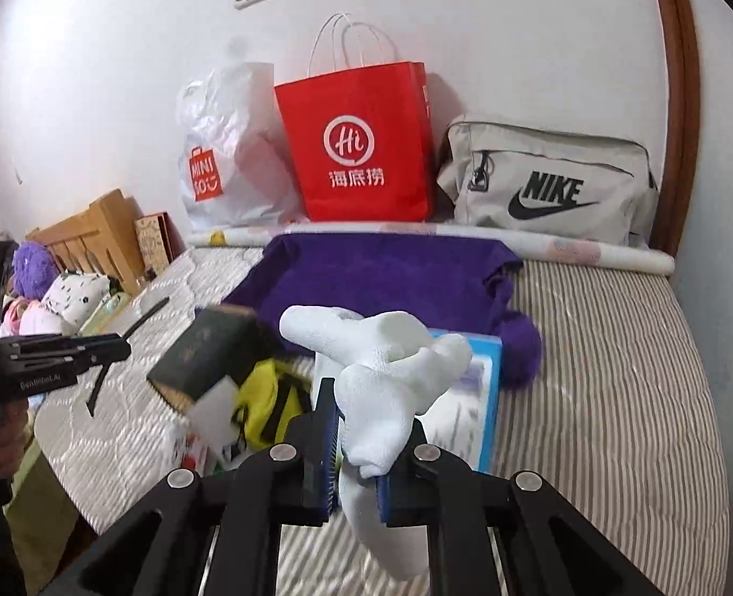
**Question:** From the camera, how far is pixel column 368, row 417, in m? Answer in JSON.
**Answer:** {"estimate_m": 0.087}

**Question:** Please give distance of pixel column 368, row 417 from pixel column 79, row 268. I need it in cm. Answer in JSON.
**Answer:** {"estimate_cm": 175.4}

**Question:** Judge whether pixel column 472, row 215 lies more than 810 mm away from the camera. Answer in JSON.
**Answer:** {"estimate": false}

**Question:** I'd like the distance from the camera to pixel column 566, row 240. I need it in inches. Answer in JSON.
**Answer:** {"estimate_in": 15.8}

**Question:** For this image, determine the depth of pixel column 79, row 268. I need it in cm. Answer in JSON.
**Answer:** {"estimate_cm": 114.8}

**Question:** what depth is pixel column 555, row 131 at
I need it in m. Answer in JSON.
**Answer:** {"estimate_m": 0.382}

